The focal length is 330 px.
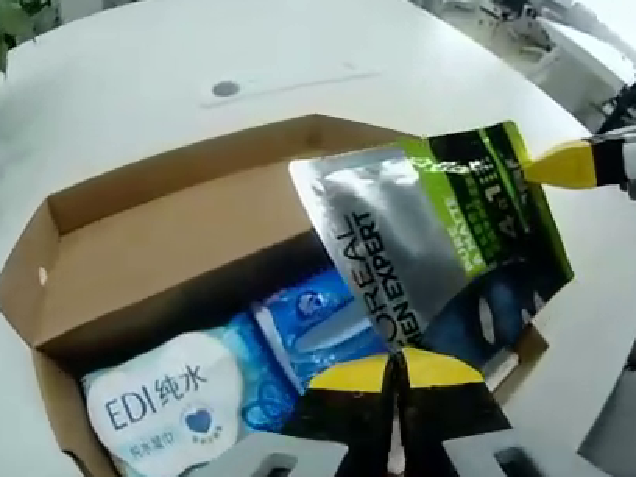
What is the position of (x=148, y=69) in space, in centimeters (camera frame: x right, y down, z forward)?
(-29.2, -25.8, 43.7)

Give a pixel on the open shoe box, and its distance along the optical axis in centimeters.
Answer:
(139,256), 22.8 centimeters

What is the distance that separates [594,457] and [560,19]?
15.633 feet

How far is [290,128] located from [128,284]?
217 millimetres

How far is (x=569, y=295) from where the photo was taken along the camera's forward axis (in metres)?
0.29

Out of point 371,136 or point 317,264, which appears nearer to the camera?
point 317,264

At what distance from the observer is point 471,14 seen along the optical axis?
2.96 meters

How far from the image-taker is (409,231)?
0.450ft

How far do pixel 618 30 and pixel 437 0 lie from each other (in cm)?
262.3

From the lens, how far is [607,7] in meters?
2.16

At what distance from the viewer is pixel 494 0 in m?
2.96

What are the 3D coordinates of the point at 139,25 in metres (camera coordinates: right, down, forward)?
(-0.422, -0.434, 0.534)

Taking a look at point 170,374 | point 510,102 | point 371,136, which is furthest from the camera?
point 510,102

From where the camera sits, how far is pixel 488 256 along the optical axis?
0.494 feet

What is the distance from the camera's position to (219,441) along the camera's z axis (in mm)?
149

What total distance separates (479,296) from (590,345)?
0.865 feet

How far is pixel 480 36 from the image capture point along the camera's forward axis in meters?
2.78
